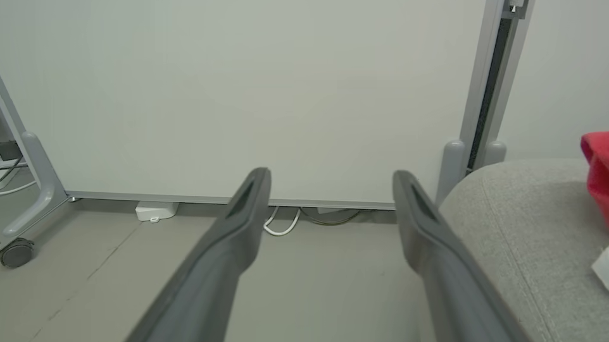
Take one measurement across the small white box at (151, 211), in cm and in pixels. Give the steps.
Physical size ≈ 9.7 cm
Edge pixels: (135, 211), (175, 212)
Size in the image = √((175 - 135)² + (212 - 211)²) = 40 px
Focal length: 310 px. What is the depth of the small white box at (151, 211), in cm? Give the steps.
Depth = focal length · physical size / size in the image = 310 · 9.7 / 40 = 75.2 cm
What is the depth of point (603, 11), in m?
0.480
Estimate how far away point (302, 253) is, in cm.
68.9
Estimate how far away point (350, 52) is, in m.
0.551
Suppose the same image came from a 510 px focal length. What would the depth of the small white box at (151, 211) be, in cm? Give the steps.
Depth = focal length · physical size / size in the image = 510 · 9.7 / 40 = 123.7 cm
